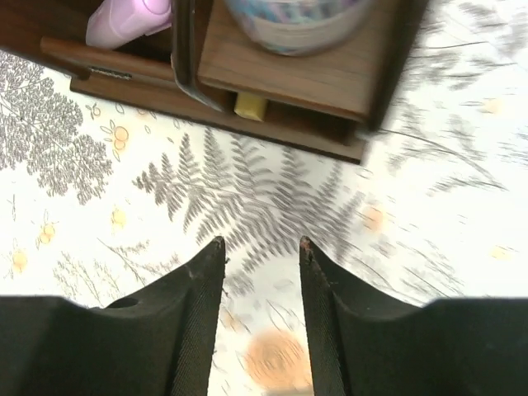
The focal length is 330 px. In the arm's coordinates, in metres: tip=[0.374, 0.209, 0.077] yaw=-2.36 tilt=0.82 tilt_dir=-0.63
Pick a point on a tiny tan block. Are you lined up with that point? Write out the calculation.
Tiny tan block: pixel (250, 106)
Going straight down, the gripper lands at: (280, 222)
Offset right in the image ≈ -0.012 m
Offset up in the image ≈ 0.069 m
Image right, in the arm's axes = (cos(yaw), sin(yaw)) = (cos(-2.36), sin(-2.36)) = (-0.710, -0.704)
Image up, in the arm's axes = (-sin(yaw), cos(yaw)) = (0.704, -0.710)
Move = offset right × image right + offset up × image up = -0.012 × (-0.710, -0.704) + 0.069 × (0.704, -0.710) = (0.057, -0.041) m
New position = tip + move = (0.374, 0.209) + (0.057, -0.041) = (0.431, 0.168) m
Length of the move = √(0.057² + (-0.041)²) = 0.070 m
Lined up (within 0.02 m)? 0.070 ≥ 0.02, so no
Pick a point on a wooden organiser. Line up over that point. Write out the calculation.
Wooden organiser: pixel (328, 92)
Going straight down, the gripper lands at: (280, 222)
Offset right in the image ≈ 0.029 m
Offset up in the image ≈ 0.062 m
Image right, in the arm's axes = (cos(yaw), sin(yaw)) = (cos(-2.36), sin(-2.36)) = (-0.710, -0.704)
Image up, in the arm's axes = (-sin(yaw), cos(yaw)) = (0.704, -0.710)
Move = offset right × image right + offset up × image up = 0.029 × (-0.710, -0.704) + 0.062 × (0.704, -0.710) = (0.023, -0.064) m
New position = tip + move = (0.374, 0.209) + (0.023, -0.064) = (0.397, 0.145) m
Length of the move = √(0.023² + (-0.064)²) = 0.068 m
Lined up before the move (within 0.02 m)? 0.068 ≥ 0.02, so no
